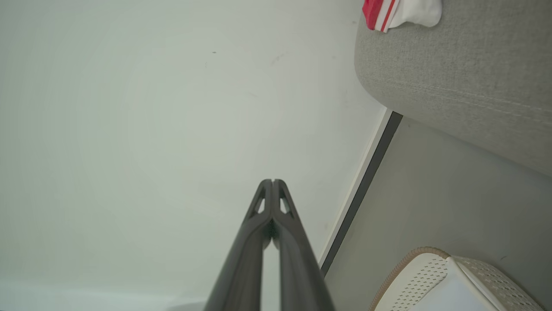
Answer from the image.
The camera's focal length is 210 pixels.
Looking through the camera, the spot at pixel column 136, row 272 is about 85.8 centimeters away.
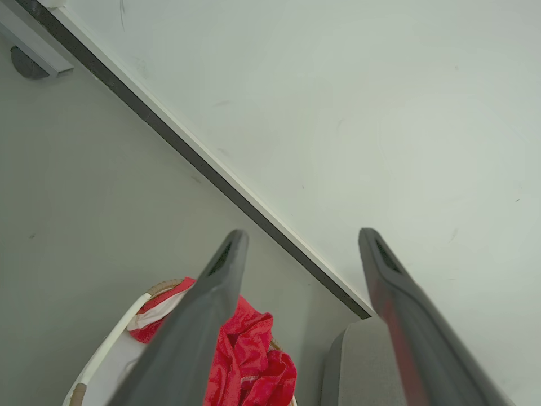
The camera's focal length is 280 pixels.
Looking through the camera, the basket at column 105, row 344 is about 29.5 centimeters away.
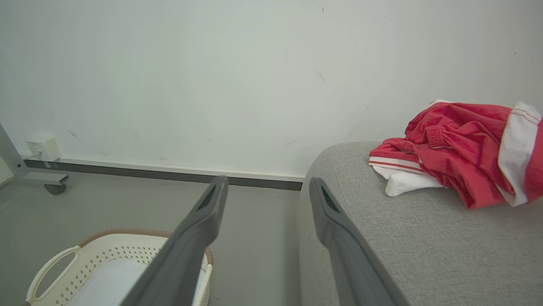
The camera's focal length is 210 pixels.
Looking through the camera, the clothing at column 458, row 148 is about 24.2 centimeters away.
